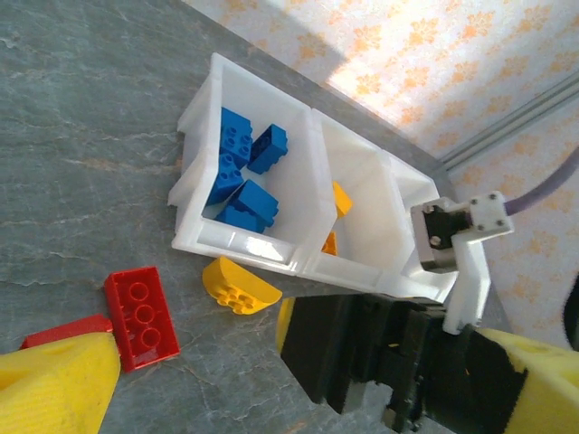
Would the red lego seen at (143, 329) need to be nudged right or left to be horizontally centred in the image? right
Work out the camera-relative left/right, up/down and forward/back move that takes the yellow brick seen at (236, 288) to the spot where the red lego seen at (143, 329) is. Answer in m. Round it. left 0.05 / down 0.02 / back 0.05
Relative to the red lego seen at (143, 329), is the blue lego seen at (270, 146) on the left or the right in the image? right
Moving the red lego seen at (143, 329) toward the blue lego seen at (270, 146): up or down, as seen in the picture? up
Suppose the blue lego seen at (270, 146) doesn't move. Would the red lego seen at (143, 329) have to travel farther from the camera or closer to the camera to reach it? farther
